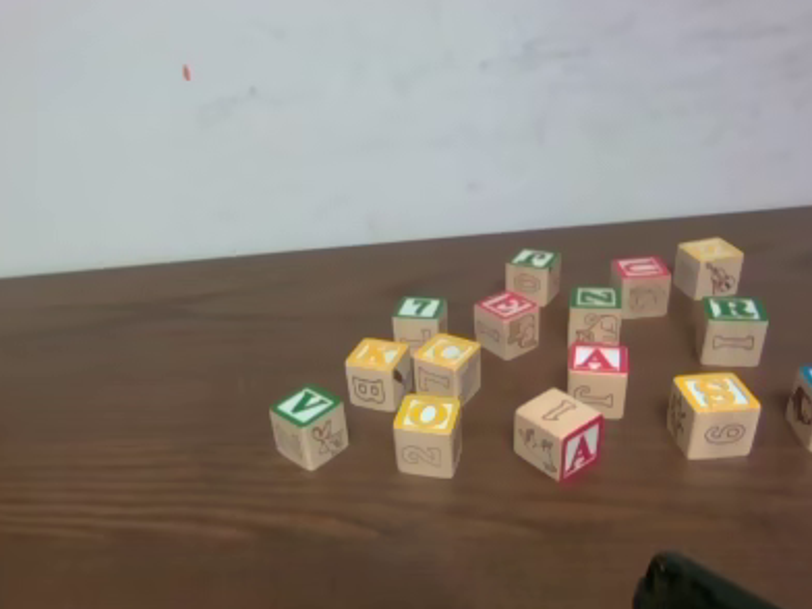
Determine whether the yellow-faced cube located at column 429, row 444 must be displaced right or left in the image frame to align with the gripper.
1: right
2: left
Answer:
2
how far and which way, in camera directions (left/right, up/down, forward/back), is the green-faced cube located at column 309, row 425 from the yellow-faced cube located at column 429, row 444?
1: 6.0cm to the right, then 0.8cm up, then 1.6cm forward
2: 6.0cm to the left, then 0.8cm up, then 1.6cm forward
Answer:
2
